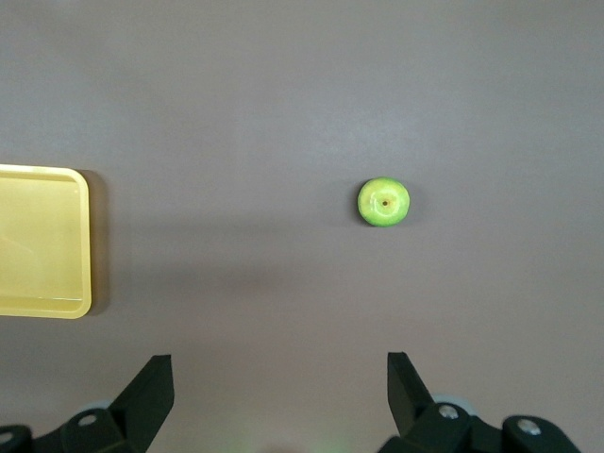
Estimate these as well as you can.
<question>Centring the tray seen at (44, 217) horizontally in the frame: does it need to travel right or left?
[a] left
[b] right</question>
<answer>b</answer>
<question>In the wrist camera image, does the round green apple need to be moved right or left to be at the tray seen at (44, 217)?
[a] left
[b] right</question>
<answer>a</answer>
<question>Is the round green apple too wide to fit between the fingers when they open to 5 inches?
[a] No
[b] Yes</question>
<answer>a</answer>
